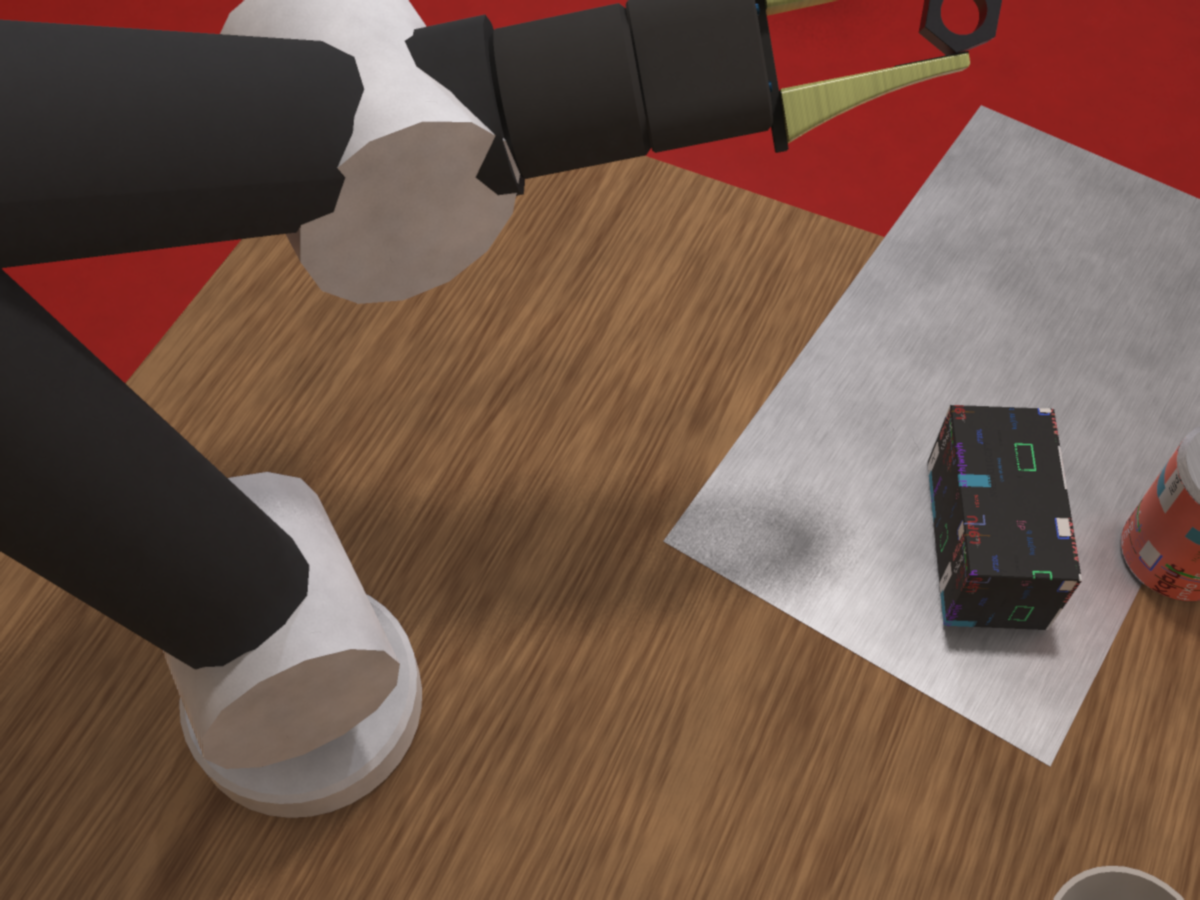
Q1. Depth of the box near (1002, 518) from the viewer?
A1. about 81.3cm

Q2. Which one is closer to the lens, pixel (1054, 376) or pixel (111, 258), in this image?
A2. pixel (1054, 376)

Q3. Note to self: check how much farther pixel (905, 183) is from the camera than pixel (1147, 522).
A3. about 147.6cm

